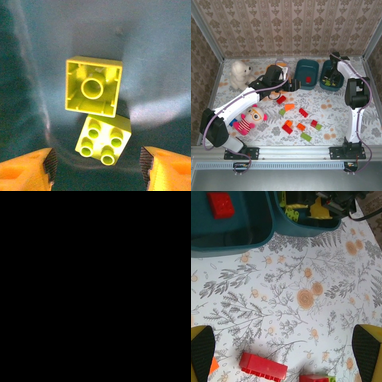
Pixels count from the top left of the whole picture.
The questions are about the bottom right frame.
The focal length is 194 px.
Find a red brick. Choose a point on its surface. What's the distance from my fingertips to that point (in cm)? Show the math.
Where the fingertips would meet: at (283, 333), depth ≈ 9.4 cm
Red brick: at (262, 367), depth ≈ 26.7 cm
Ahead = object depth - fingertip depth = 26.7 - 9.4 = 17.3 cm
Right of the fingertips ≈ -2.5 cm
Down from the fingertips ≈ 11.1 cm
Total distance = √(ahead² + right² + down²) = √(17.3² + (-2.5)² + 11.1²) = 20.7 cm
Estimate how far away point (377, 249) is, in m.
0.569
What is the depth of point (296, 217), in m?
0.403
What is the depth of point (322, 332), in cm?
37.7
